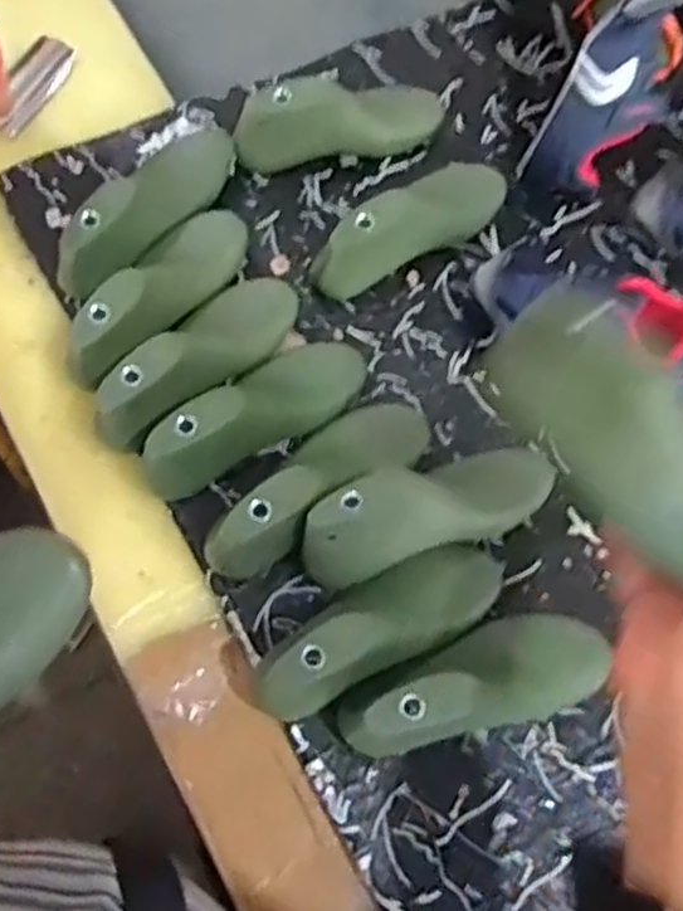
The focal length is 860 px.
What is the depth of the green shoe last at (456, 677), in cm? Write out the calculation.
Edge pixels: (335, 714), (610, 648)
True span ≈ 19.1 cm
Span in pixels = √((610 − 335)² + (714 − 648)²) = 283 px
Distance = focal length × true span ÷ span in pixels = 860 × 19.1 ÷ 283 = 58.0 cm
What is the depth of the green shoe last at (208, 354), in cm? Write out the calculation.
Edge pixels: (95, 426), (294, 289)
True span ≈ 18.8 cm
Span in pixels = √((294 − 95)² + (426 − 289)²) = 242 px
Distance = focal length × true span ÷ span in pixels = 860 × 18.8 ÷ 242 = 66.8 cm
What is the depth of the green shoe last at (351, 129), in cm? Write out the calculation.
Edge pixels: (232, 133), (441, 104)
True span ≈ 18.9 cm
Span in pixels = √((441 − 232)² + (133 − 104)²) = 211 px
Distance = focal length × true span ÷ span in pixels = 860 × 18.9 ÷ 211 = 77.0 cm
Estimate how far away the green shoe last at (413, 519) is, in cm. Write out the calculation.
Edge pixels: (301, 554), (554, 467)
True span ≈ 19.5 cm
Span in pixels = √((554 − 301)² + (554 − 467)²) = 268 px
Distance = focal length × true span ÷ span in pixels = 860 × 19.5 ÷ 268 = 62.6 cm
